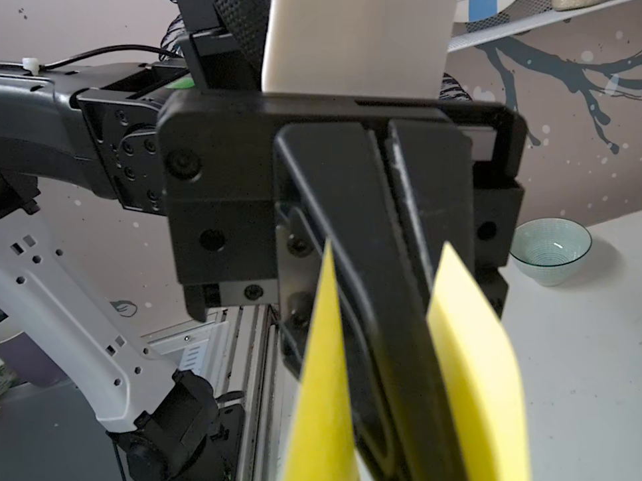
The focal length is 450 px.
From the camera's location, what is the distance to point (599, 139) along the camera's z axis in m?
0.685

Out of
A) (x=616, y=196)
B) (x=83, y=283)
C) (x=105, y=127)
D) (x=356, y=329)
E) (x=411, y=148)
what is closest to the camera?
(x=356, y=329)

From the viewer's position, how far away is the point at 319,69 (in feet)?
0.389

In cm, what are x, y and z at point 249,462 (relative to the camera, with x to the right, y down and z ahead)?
(-7.9, 24.4, 54.8)

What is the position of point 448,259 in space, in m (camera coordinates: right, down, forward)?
(0.023, 0.003, 0.077)

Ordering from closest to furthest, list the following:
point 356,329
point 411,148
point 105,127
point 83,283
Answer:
point 356,329 < point 411,148 < point 105,127 < point 83,283

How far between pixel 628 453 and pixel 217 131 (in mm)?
480

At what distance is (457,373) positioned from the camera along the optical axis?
67 mm

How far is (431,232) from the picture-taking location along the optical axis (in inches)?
3.46

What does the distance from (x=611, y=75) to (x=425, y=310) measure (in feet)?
2.479

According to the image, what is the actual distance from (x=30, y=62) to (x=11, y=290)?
19.7 centimetres

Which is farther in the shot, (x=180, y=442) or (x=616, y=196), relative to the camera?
(x=616, y=196)

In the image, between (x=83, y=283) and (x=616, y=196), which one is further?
(x=616, y=196)

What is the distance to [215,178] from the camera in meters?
0.115

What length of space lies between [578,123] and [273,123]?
2.380 ft

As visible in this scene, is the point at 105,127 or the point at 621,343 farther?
the point at 621,343

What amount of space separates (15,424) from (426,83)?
834 mm

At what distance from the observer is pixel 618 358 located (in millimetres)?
472

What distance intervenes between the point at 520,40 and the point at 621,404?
0.478 metres

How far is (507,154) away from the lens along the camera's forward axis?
13.4cm

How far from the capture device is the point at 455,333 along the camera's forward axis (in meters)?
0.069

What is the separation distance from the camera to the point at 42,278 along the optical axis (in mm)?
403

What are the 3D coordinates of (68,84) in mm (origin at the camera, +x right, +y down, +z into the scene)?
(-123, -73, 245)
